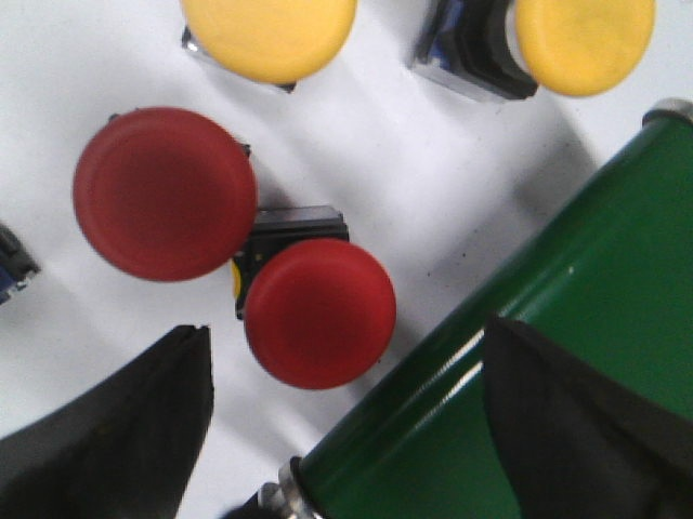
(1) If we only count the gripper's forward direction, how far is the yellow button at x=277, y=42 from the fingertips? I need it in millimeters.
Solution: 26 millimeters in the pointing direction.
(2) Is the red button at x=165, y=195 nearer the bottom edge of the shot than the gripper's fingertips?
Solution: No.
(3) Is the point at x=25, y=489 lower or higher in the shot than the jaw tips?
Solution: The point at x=25, y=489 is lower in the shot.
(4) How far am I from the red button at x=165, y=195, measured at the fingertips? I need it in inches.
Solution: About 2.3 inches.
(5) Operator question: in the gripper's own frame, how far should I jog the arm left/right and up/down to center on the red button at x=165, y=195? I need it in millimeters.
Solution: Go 39 millimeters to the left and 40 millimeters up.
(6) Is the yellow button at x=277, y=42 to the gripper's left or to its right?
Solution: It's left for the yellow button at x=277, y=42.
